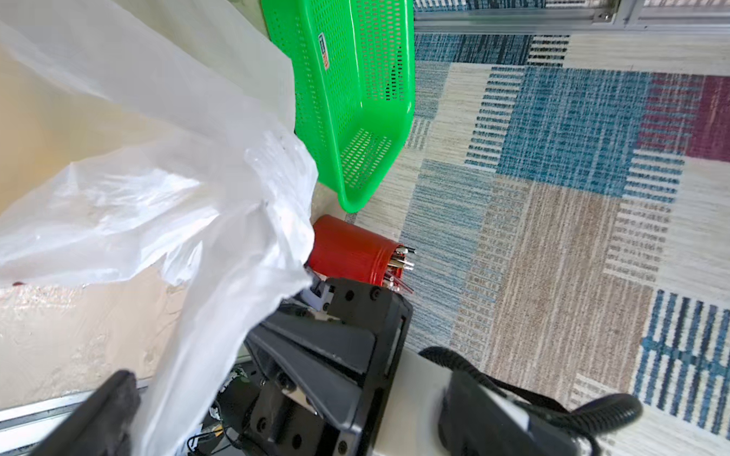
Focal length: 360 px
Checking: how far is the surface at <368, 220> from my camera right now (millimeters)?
879 mm

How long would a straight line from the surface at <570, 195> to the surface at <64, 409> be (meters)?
0.799 m

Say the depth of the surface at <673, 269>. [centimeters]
66.6 cm

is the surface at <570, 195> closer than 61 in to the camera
yes

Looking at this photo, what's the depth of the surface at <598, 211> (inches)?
28.0 in

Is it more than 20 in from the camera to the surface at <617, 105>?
yes

